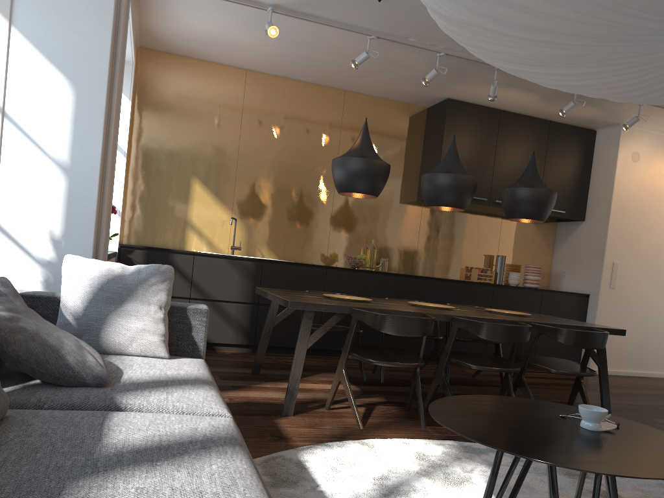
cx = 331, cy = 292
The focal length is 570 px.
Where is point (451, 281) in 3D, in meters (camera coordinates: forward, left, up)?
(5.98, -1.25, 0.11)

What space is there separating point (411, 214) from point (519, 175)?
1.27 meters

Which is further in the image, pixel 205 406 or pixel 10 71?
pixel 10 71

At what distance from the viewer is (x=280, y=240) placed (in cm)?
610

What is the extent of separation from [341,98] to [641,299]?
4.10m

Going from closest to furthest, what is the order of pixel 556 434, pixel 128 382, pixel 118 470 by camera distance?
pixel 118 470 < pixel 556 434 < pixel 128 382

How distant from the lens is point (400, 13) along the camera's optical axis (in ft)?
13.8

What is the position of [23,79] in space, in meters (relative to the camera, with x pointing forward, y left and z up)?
(2.76, 1.49, 1.03)

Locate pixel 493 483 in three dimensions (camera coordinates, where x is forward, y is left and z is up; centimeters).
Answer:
(187, -53, -62)

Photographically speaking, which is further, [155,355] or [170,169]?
[170,169]

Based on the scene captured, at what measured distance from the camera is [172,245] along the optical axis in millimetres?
5771

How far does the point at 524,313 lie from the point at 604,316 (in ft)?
8.08

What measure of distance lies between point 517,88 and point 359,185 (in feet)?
8.66

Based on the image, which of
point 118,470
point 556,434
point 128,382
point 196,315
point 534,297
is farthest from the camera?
point 534,297

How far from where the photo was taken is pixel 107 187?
9.98 feet

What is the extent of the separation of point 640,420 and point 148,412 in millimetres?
3892

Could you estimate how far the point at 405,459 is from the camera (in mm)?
2794

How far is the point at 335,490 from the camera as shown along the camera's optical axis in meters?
2.32

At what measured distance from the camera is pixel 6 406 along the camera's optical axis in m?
1.44

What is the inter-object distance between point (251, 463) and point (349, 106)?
5.37 meters

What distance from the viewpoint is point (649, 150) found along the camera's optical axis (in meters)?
6.45

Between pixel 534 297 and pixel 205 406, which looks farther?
pixel 534 297

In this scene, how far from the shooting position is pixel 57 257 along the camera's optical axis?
2872 mm
